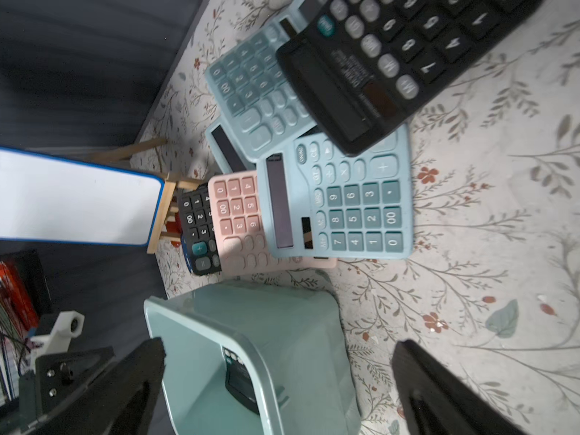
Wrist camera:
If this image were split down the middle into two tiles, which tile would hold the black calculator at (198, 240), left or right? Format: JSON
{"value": "left"}
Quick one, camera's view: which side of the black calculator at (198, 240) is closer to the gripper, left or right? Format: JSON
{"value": "right"}
